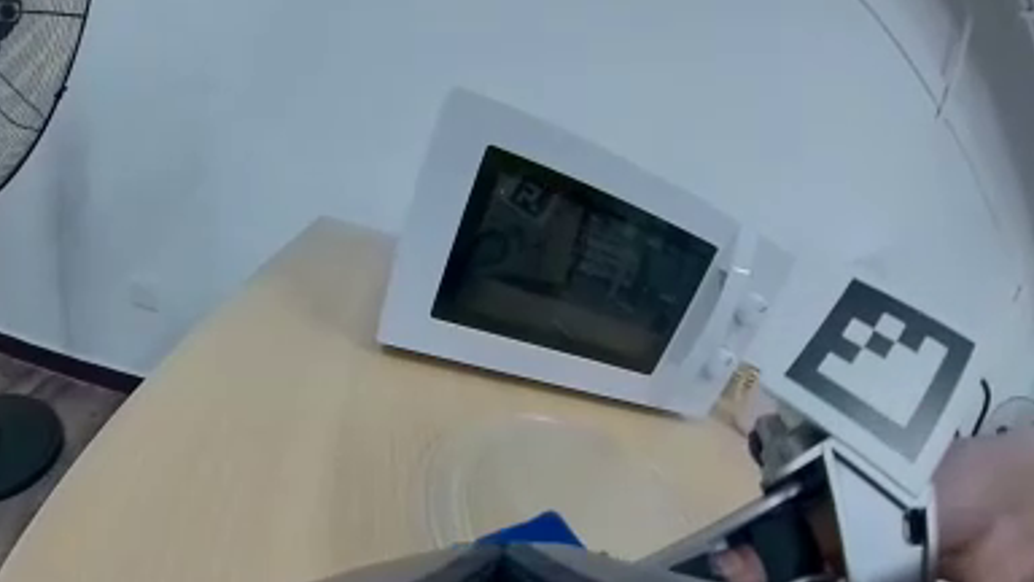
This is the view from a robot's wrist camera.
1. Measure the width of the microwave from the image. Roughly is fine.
About 0.24 m
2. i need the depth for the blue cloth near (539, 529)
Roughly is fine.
About 0.18 m
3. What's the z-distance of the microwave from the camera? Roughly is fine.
About 0.38 m
